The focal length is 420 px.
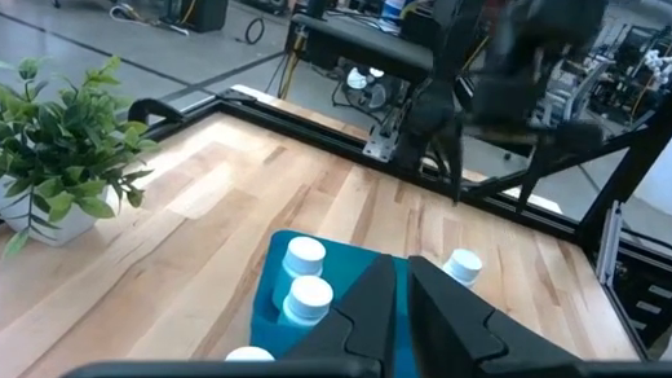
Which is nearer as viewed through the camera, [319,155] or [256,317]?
[256,317]

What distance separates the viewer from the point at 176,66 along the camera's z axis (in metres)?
3.14

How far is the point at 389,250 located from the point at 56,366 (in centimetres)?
37.5

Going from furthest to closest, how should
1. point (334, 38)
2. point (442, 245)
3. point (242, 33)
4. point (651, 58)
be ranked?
point (242, 33), point (651, 58), point (334, 38), point (442, 245)

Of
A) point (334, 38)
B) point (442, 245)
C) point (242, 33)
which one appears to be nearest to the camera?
point (442, 245)

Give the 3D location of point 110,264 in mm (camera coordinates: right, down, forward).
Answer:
(-217, 73, 415)

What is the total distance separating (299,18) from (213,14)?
3307 mm

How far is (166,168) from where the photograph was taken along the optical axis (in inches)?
22.82

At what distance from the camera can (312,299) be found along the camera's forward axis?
1.124ft

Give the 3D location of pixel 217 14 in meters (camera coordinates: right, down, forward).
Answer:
(-1.132, -1.673, 4.147)

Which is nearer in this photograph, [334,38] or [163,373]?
[163,373]

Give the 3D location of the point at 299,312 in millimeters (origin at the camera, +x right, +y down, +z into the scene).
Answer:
(-30, 100, 340)

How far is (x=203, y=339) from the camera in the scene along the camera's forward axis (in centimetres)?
37.1

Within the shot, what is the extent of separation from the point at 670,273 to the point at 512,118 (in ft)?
2.12

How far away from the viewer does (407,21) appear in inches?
53.04

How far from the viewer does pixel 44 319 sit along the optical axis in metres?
0.35

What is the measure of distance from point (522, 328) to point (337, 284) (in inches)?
15.26

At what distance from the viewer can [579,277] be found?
0.64 meters

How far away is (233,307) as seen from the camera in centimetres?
41.0

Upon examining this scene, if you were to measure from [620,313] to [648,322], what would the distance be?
314 mm

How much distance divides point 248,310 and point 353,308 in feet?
1.19

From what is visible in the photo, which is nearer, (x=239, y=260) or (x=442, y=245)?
(x=239, y=260)

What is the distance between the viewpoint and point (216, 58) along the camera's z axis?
352.3 centimetres
